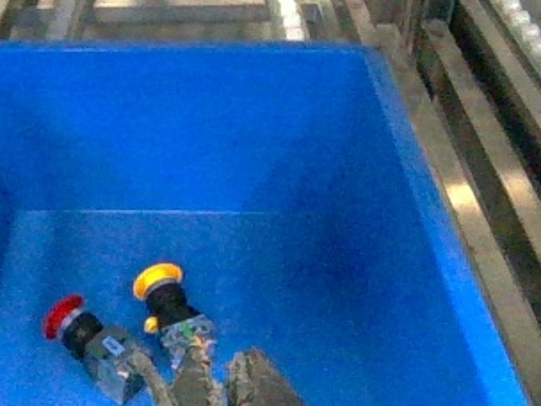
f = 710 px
Input: Checking: how far is the red switch at column 88, row 337 from my camera right now? Tell me briefly.
Output: About 50.1 centimeters.
Input: Can you tell how far pixel column 532, row 330 is from the camera? Tell me briefly.
Output: Approximately 59.1 centimeters.
Input: How far from the camera would you say the yellow-orange switch at column 168, row 303 is? Tell me briefly.
Output: Estimated at 53.5 centimeters.
